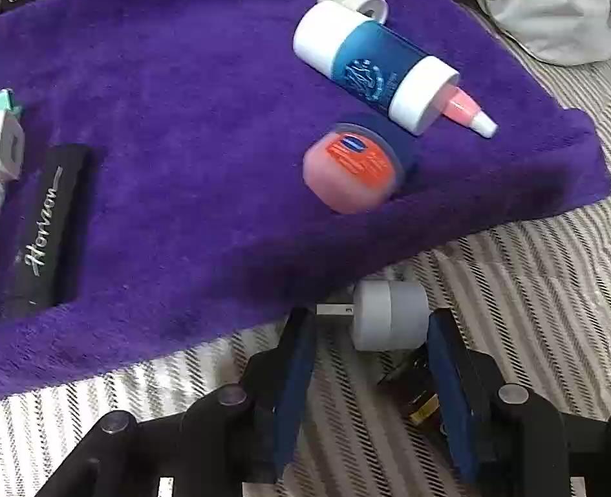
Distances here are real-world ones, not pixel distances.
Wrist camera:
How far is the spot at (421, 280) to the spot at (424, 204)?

3.9 cm

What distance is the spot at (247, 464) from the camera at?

6.9 cm

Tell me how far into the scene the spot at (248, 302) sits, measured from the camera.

11.2 cm

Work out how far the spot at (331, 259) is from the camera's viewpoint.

11.2 cm

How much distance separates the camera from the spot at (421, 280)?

14.4 cm

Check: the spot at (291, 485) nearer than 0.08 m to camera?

no

